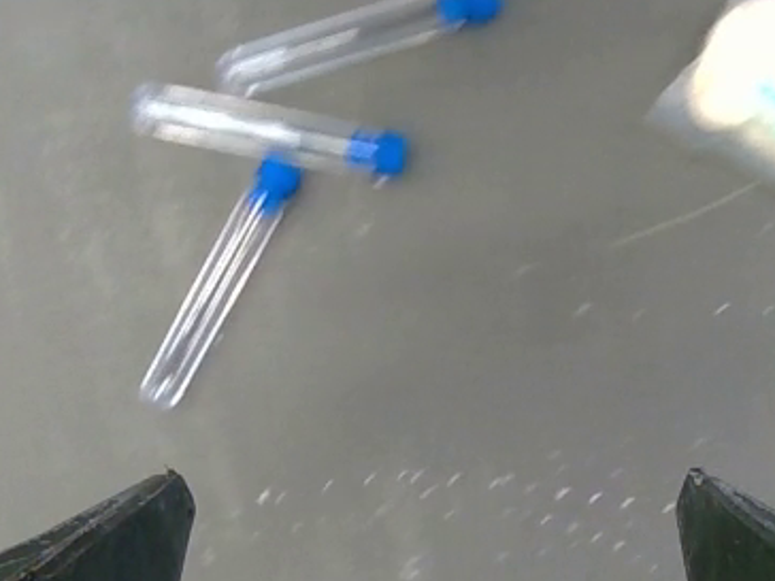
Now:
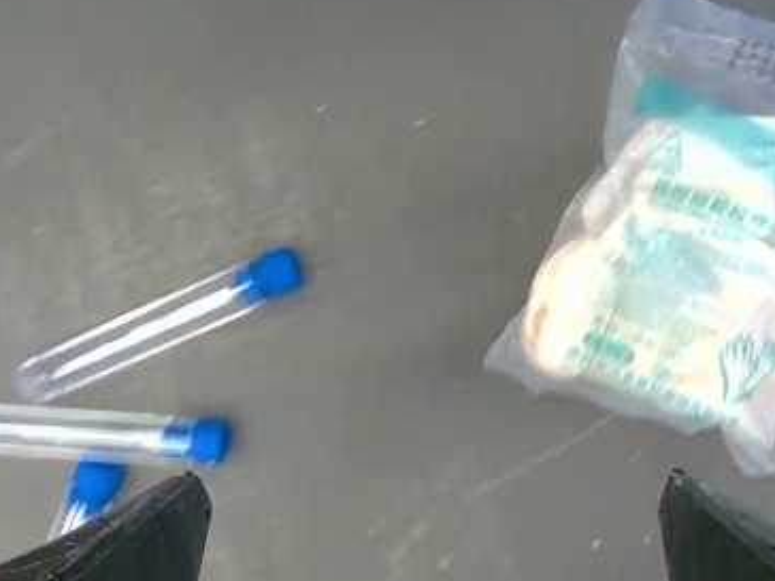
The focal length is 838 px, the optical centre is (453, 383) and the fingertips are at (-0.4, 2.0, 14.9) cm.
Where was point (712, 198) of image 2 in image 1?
out of view
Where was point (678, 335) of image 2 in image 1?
out of view
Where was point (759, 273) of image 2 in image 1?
out of view
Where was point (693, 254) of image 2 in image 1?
out of view
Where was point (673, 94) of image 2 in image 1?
out of view
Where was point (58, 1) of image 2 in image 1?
out of view
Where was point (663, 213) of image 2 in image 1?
out of view
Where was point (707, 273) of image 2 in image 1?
out of view
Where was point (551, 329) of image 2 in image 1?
[713, 90]
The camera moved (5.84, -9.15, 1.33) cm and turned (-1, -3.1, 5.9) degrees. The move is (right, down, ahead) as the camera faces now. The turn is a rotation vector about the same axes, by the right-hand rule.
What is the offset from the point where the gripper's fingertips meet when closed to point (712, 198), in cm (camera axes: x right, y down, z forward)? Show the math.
In image 1: out of view, so can't triangulate
Estimated depth ≈ 22.9 cm
Right of the camera = (x - centre x) · depth / focal length = (712 - 453) · 22.9 / 838 = 7.1 cm
Down from the camera = (y - centre y) · depth / focal length = (198 - 383) · 22.9 / 838 = -5.1 cm
Offset = (right, down, depth) - fingertips = (7.1, -5.1, 22.9) - (-0.4, 2.0, 14.9) = (7.5, -7.1, 8.0) cm
Would the fingertips close on that exact spot? no
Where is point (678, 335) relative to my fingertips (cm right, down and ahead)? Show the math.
In image 1: out of view, so can't triangulate
Estimated depth ≈ 23.1 cm
Right of the camera = (x - centre x) · depth / focal length = (678 - 453) · 23.1 / 838 = 6.2 cm
Down from the camera = (y - centre y) · depth / focal length = (335 - 383) · 23.1 / 838 = -1.3 cm
Offset = (right, down, depth) - fingertips = (6.2, -1.3, 23.1) - (-0.4, 2.0, 14.9) = (6.6, -3.3, 8.2) cm
Would the fingertips close on that exact spot? no
